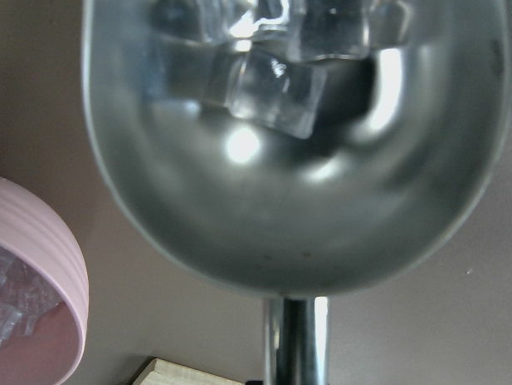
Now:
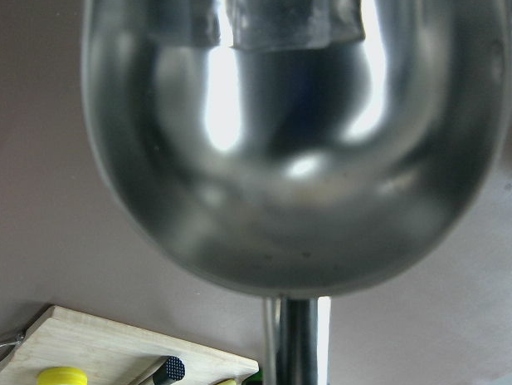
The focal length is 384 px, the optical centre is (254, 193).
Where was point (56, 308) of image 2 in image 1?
[158, 361]
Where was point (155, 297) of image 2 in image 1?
[252, 349]
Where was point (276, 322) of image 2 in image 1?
moved
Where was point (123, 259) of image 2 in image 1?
[217, 310]
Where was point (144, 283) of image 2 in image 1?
[240, 335]
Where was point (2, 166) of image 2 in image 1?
[104, 225]
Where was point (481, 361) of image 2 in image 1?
out of view
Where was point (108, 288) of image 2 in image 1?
[205, 340]
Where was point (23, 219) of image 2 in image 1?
[124, 274]
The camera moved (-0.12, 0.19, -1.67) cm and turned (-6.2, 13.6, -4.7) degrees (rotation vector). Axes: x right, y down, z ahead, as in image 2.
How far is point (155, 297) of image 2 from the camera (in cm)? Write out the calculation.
Same point in image 1: (252, 349)
Lens distortion: small
Without the rotation = (252, 349) rotated by (6.2, -13.6, 4.7) degrees = (150, 302)
Shift in x = 150 - 155 = -5 px, too small to triangulate
Depth by eye ≈ 44.8 cm
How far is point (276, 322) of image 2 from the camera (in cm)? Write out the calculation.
Same point in image 1: it moved, so can't triangulate
Depth by eye ≈ 11.0 cm
